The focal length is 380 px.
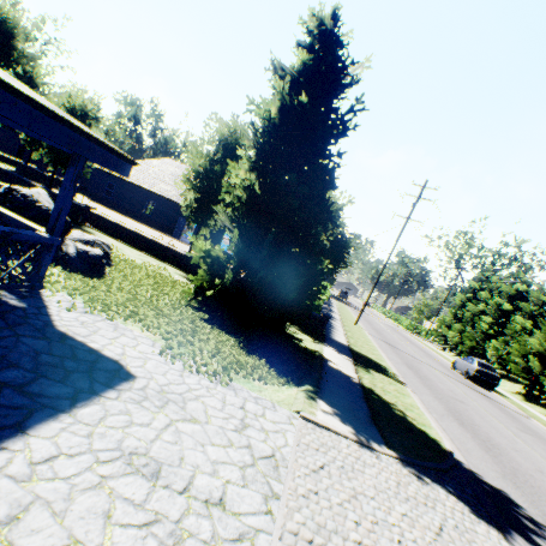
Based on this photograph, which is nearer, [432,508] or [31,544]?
[31,544]

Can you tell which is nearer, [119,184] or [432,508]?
[432,508]

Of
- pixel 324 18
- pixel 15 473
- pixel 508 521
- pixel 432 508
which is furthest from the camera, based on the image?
pixel 324 18

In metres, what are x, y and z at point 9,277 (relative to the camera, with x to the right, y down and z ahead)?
(-5.00, 0.10, 6.89)

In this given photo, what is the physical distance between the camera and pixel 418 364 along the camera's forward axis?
78.7 ft

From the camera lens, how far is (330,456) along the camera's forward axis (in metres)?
5.64

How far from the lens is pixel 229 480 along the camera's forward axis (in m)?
3.97

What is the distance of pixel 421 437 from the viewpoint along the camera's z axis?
850 centimetres

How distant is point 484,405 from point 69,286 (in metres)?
19.4

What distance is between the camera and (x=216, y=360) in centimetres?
746

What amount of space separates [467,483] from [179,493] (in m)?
6.20

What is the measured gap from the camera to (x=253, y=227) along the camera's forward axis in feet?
39.7

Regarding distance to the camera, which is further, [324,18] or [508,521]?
[324,18]

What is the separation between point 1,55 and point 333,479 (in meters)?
25.6

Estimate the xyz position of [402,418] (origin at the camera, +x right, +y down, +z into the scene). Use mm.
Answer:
(3135, 3572, 9380)

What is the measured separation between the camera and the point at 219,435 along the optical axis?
481 centimetres

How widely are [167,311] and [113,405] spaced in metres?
5.20

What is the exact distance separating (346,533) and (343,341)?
14.7 metres

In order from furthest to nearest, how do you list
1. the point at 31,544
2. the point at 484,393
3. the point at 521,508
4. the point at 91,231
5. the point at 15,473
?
the point at 484,393 → the point at 91,231 → the point at 521,508 → the point at 15,473 → the point at 31,544

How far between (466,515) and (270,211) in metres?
8.52

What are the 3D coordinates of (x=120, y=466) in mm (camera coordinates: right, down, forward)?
(-1454, 1845, 3402)

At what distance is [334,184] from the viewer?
12.3 metres

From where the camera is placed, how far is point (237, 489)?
12.7 feet
